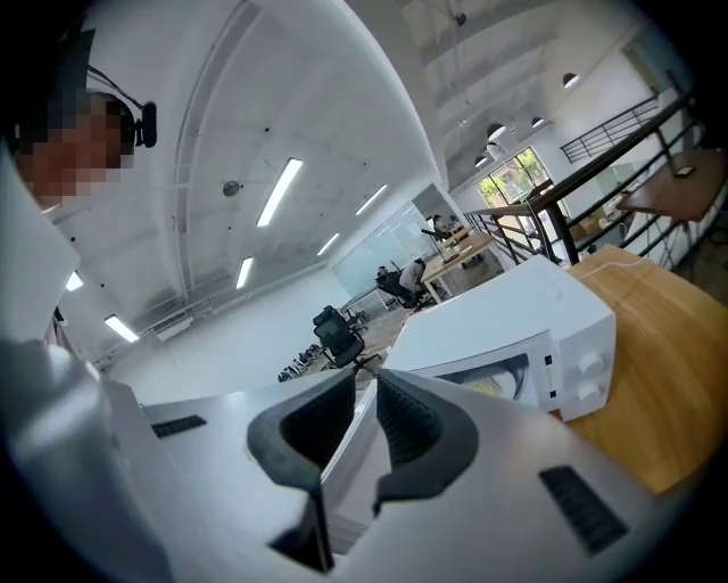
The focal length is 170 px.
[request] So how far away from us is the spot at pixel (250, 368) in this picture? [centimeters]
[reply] 390.1 cm.
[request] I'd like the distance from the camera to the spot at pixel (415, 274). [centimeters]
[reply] 282.7 cm.
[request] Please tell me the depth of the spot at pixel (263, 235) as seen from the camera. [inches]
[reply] 152.6 in.
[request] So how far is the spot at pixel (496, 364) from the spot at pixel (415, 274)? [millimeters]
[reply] 2533 mm.
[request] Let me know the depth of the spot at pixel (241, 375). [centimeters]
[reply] 368.0 cm.
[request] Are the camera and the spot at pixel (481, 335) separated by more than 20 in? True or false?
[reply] False.
